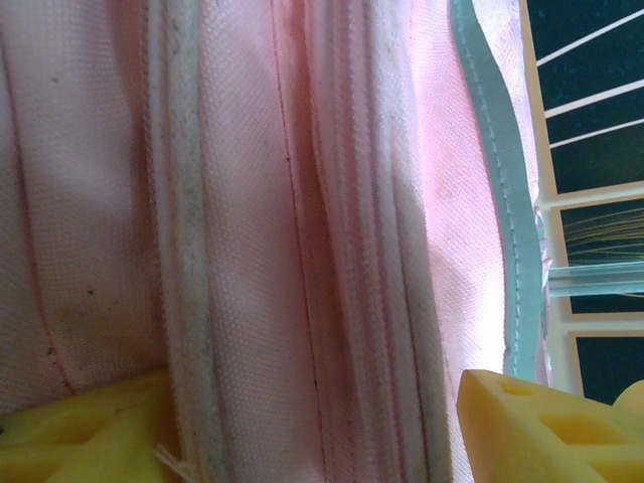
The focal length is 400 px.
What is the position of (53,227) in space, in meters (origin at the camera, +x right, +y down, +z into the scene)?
(-0.049, -0.003, 0.073)

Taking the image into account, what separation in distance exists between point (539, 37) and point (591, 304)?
0.56m

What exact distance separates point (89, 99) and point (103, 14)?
0.02m

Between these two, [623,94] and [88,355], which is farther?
[623,94]

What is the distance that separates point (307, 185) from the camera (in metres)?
0.09

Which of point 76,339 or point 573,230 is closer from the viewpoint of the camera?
point 76,339

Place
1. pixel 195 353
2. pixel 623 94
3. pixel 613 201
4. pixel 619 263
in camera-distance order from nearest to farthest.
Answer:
pixel 195 353, pixel 623 94, pixel 613 201, pixel 619 263

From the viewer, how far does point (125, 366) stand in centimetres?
8.2

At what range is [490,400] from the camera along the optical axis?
0.08 meters

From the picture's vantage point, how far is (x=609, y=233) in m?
0.62

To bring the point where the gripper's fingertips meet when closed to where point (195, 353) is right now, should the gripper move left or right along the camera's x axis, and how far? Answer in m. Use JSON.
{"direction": "left", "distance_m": 0.023}

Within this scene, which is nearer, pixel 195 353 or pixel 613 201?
pixel 195 353

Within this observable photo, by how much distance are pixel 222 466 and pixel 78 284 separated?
1.72 inches

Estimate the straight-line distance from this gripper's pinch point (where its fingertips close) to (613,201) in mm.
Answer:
614

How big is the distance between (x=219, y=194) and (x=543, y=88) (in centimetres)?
43.1

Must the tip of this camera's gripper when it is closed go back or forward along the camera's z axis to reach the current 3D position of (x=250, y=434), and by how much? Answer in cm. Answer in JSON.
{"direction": "back", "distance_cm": 2.0}

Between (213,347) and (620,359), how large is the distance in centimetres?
81.7

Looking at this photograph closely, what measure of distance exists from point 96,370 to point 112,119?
0.166 feet

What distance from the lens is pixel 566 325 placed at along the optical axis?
2.395 feet

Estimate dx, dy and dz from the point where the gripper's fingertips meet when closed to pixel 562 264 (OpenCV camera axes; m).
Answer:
(0.447, 0.003, 0.635)

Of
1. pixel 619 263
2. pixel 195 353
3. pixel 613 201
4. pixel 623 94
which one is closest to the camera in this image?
pixel 195 353

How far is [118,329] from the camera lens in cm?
8.0

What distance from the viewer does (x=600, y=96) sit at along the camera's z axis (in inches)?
15.59

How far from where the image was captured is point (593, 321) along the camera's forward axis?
0.71m

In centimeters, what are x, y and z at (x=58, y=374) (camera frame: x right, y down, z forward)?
(-5.1, 2.5, 7.7)

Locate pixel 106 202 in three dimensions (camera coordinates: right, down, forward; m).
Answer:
(-0.041, -0.008, 0.077)

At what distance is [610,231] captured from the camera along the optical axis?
61.2 centimetres
